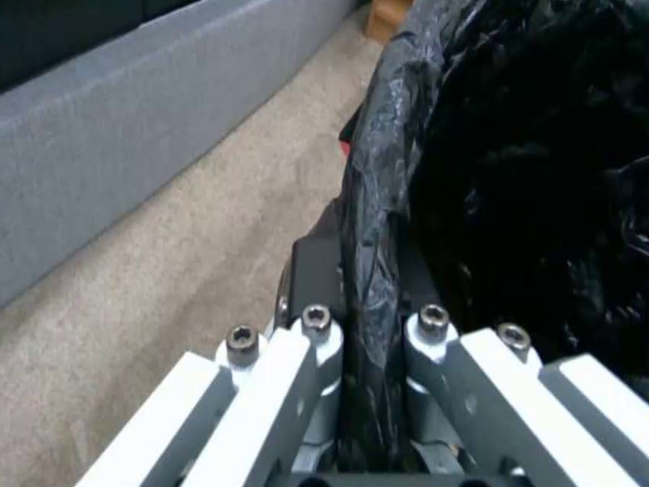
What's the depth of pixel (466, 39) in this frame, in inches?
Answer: About 5in
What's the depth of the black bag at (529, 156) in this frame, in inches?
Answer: About 8in
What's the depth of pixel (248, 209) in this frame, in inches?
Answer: About 23in
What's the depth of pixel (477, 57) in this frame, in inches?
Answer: About 6in
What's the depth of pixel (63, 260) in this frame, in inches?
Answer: About 18in
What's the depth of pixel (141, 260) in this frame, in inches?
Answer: About 20in
